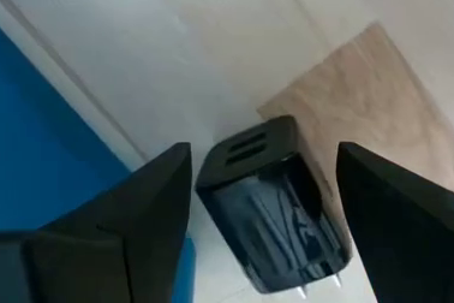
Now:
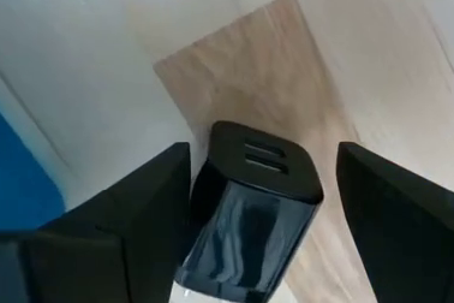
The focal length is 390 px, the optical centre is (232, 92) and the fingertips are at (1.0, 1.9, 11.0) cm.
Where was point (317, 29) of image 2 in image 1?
[407, 51]
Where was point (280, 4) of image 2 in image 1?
[367, 34]
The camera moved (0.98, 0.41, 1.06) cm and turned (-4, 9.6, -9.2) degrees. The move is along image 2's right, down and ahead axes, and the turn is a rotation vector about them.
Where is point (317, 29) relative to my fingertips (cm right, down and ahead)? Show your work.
Match in image 1: (407, 51)
Lens distortion: small
Corrected for the turn = (407, 51) rotated by (4, -9.6, 9.2) degrees = (341, 49)
Parallax in x = 341 - 317 = 24 px
Pixels from centre = 341 - 232 = 109 px
Depth = (focal length * move right - pixels from centre * move ahead) / parallax = (390 * 0.98 - 109 * 1.06) / 24 = (382.2 - 115.54) / 24 = 266.66 / 24 = 11.1 cm
Right of the camera = (x - centre x) * depth / focal length = (317 - 232) * 11.1 / 390 = 2.4 cm
Down from the camera = (y - centre y) * depth / focal length = (29 - 92) * 11.1 / 390 = -1.8 cm
Offset = (right, down, depth) - fingertips = (2.4, -1.8, 11.1) - (1.0, 1.9, 11.0) = (1.4, -3.7, 0.1) cm
If I closed now, would that point be between the fingertips? no
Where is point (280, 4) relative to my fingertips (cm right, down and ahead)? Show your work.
Match in image 1: (367, 34)
Lens distortion: small
Corrected for the turn = (367, 34) rotated by (4, -9.6, 9.2) degrees = (308, 26)
Parallax in x = 308 - 280 = 28 px
Pixels from centre = 308 - 232 = 76 px
Depth = (focal length * move right - pixels from centre * move ahead) / parallax = (390 * 0.98 - 76 * 1.06) / 28 = (382.2 - 80.56) / 28 = 301.64 / 28 = 10.8 cm
Right of the camera = (x - centre x) * depth / focal length = (280 - 232) * 10.8 / 390 = 1.3 cm
Down from the camera = (y - centre y) * depth / focal length = (4 - 92) * 10.8 / 390 = -2.4 cm
Offset = (right, down, depth) - fingertips = (1.3, -2.4, 10.8) - (1.0, 1.9, 11.0) = (0.3, -4.3, -0.2) cm
If I closed now, would that point be between the fingertips? no
